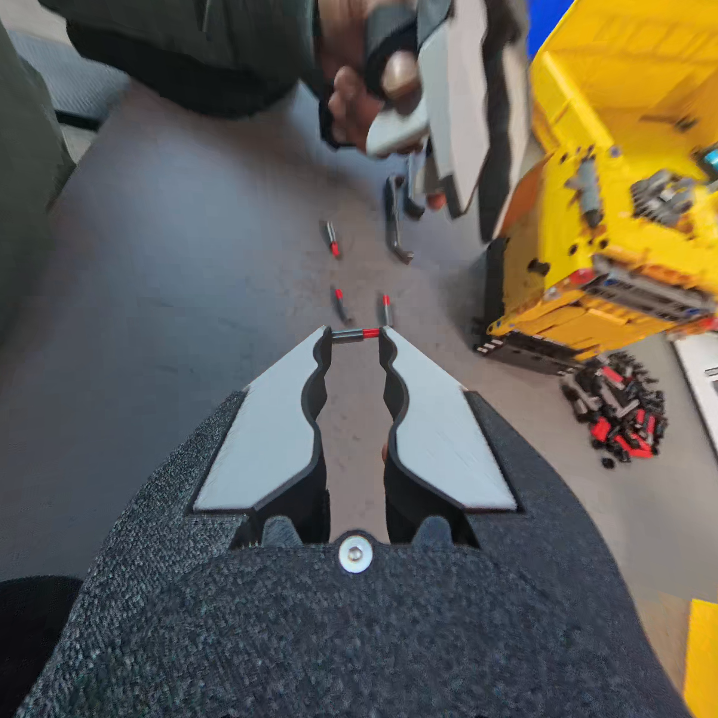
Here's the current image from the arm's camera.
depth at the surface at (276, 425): 8.2 centimeters
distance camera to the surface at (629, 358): 24.8 centimeters
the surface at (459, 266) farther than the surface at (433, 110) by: 13.0 centimeters
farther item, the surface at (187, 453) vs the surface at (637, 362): the surface at (637, 362)
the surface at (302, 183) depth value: 23.8 centimeters
